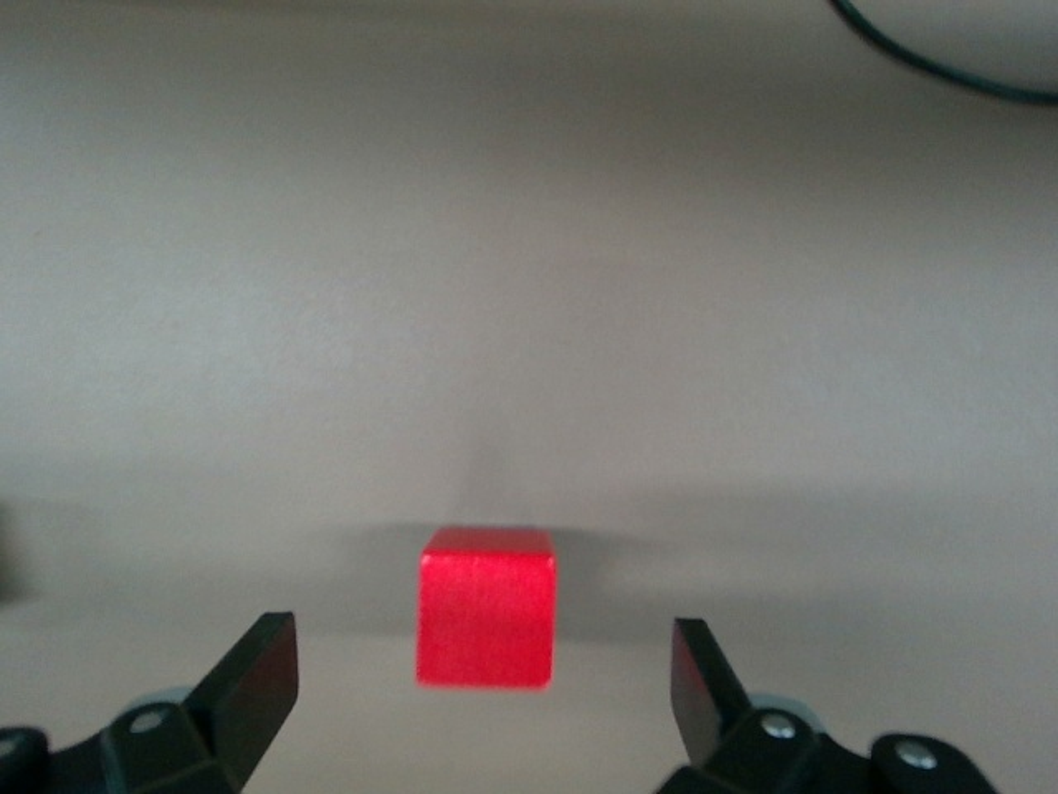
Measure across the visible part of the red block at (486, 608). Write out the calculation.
True span ≈ 5.2 cm
Edge pixels: (416, 606), (555, 610)
Apparent span = √((555 - 416)² + (610 - 606)²) = 139 px
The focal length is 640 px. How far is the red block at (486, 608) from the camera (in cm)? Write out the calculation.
Distance from the camera = focal length · true span / apparent span = 640 · 5.2 / 139 = 23.9 cm
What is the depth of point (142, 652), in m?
0.326
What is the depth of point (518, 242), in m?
0.333
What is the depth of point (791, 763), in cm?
9.6
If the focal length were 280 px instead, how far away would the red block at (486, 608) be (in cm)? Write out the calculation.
Distance from the camera = focal length · true span / apparent span = 280 · 5.2 / 139 = 10.5 cm
